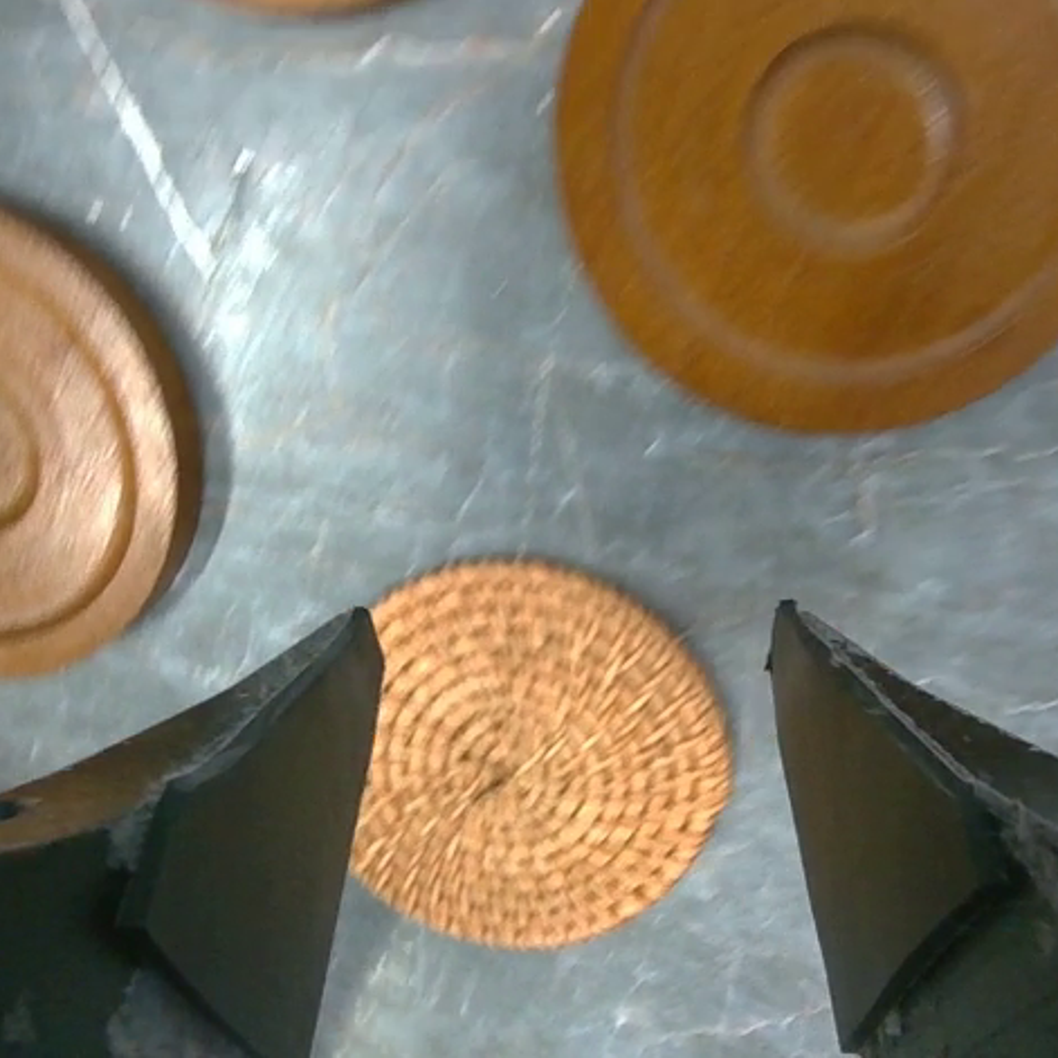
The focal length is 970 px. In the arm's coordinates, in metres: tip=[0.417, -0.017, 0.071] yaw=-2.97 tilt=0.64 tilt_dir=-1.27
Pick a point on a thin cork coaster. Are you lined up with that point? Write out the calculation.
Thin cork coaster: at (551, 764)
Spot straight below the gripper: (605, 523)
Offset right in the picture ~ -0.012 m
Offset up in the picture ~ -0.057 m
Picture right, in the arm's axes = (cos(yaw), sin(yaw)) = (cos(-2.97), sin(-2.97)) = (-0.985, -0.171)
Picture up, in the arm's axes = (-sin(yaw), cos(yaw)) = (0.171, -0.985)
Move = offset right * picture right + offset up * picture up = -0.012 * (-0.985, -0.171) + (-0.057) * (0.171, -0.985) = (0.002, 0.058) m
Goal = tip + move = (0.417, -0.017) + (0.002, 0.058) = (0.419, 0.041) m
Distance to move = sqrt(0.002**2 + 0.058**2) = 0.058 m
Lined up (within 0.02 m)? 0.058 >= 0.02, so no
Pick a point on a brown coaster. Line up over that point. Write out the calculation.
Brown coaster: at (856, 147)
Spot straight below the gripper: (605, 523)
Offset right in the picture ~ 0.048 m
Offset up in the picture ~ 0.076 m
Picture right, in the arm's axes = (cos(yaw), sin(yaw)) = (cos(-2.97), sin(-2.97)) = (-0.985, -0.171)
Picture up, in the arm's axes = (-sin(yaw), cos(yaw)) = (0.171, -0.985)
Move = offset right * picture right + offset up * picture up = 0.048 * (-0.985, -0.171) + 0.076 * (0.171, -0.985) = (-0.034, -0.083) m
Goal = tip + move = (0.417, -0.017) + (-0.034, -0.083) = (0.383, -0.100) m
Distance to move = sqrt((-0.034)**2 + (-0.083)**2) = 0.090 m
Lined up before moving (within 0.02 m)? 0.090 >= 0.02, so no
